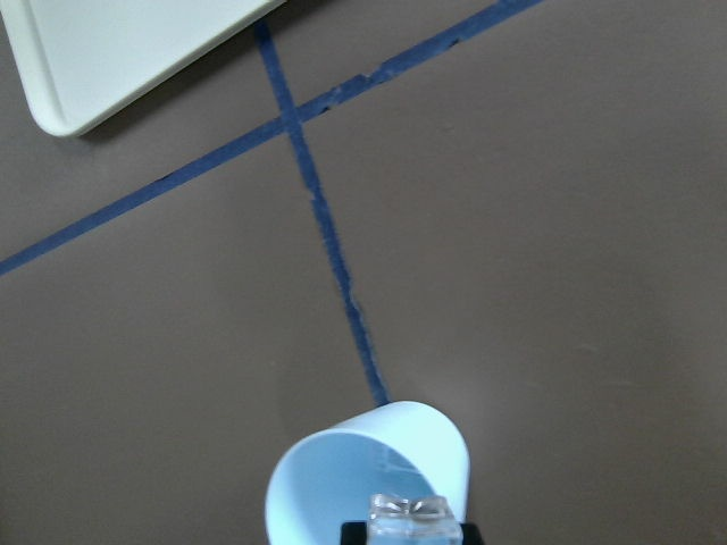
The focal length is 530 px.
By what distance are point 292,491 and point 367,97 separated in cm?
19.7

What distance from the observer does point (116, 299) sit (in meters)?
0.350

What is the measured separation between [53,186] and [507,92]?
0.310 m

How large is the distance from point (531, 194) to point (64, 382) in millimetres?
336

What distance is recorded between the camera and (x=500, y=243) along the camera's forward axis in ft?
0.843

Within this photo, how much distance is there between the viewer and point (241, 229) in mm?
312

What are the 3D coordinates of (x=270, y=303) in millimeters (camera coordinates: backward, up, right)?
(-306, -19, -55)

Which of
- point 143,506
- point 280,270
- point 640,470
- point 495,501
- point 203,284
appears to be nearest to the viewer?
point 640,470

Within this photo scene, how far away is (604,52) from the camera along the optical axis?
237 millimetres

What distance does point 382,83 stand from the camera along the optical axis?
276 mm

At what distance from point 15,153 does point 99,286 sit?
0.408 feet

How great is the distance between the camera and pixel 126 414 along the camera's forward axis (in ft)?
1.149

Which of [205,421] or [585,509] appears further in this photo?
[205,421]

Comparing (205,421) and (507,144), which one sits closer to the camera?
(507,144)

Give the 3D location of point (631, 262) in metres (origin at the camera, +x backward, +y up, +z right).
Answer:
(-0.236, 0.004, 0.120)

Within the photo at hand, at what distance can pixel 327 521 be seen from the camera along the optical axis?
0.234 meters

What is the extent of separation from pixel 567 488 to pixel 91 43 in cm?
38.9

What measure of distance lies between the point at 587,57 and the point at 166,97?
9.58 inches

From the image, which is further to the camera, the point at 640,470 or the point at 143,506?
the point at 143,506

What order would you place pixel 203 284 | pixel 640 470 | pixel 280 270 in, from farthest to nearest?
pixel 203 284 > pixel 280 270 > pixel 640 470

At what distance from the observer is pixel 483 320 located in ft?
0.857

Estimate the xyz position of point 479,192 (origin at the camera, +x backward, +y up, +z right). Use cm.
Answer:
(-26.0, 3.9, 5.7)

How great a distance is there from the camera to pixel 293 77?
29.6cm
